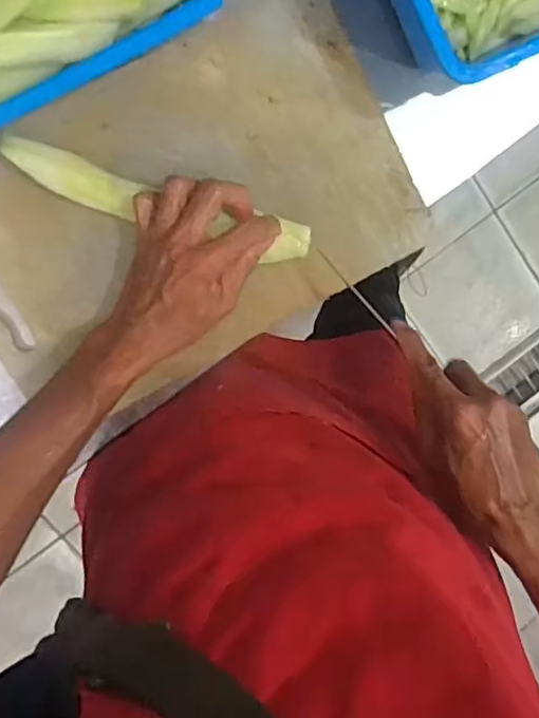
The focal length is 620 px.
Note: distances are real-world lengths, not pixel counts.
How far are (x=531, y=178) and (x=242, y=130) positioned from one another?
3.629 ft

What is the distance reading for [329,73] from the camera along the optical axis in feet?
1.527

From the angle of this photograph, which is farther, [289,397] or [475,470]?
[289,397]

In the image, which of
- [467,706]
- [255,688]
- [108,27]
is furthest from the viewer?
[108,27]

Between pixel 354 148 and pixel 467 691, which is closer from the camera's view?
pixel 467 691

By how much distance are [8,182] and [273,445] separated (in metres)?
0.273

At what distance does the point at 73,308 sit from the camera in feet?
1.656

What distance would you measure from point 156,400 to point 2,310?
5.43 inches

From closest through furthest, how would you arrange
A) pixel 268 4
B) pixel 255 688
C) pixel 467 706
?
pixel 467 706, pixel 255 688, pixel 268 4

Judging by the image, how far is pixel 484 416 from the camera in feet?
1.389

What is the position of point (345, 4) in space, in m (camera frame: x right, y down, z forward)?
(0.067, -0.315, 0.524)

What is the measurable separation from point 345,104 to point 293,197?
0.084 m

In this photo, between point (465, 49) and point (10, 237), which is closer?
point (465, 49)

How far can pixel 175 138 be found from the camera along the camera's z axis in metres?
0.477

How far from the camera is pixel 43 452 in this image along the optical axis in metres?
0.417

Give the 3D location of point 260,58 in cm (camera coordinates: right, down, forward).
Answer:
(-0.7, -23.2, 46.5)

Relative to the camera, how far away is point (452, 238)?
4.517 feet

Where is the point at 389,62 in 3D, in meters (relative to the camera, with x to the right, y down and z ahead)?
(0.103, -0.255, 0.507)

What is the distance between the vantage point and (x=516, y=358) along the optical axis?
1492 millimetres

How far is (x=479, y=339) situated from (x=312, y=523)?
1.190 m

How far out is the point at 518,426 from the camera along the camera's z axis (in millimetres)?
430

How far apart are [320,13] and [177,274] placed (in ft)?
0.754

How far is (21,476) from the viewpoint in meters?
0.409
